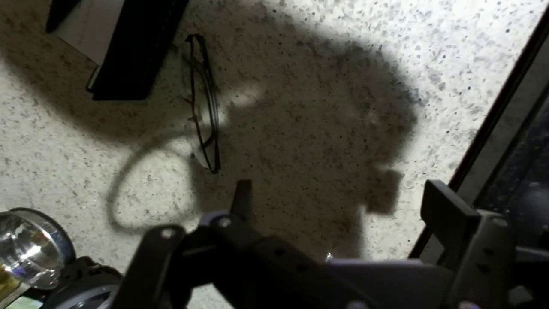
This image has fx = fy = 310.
Point (x=220, y=176) or point (x=20, y=287): which one is farther away from the camera?
Answer: point (x=20, y=287)
Is point (x=344, y=103) set back farther from the camera than point (x=428, y=225)?
Answer: Yes
Point (x=96, y=237) is how far from the camera, in mm? Leave out the unit.
Answer: 455
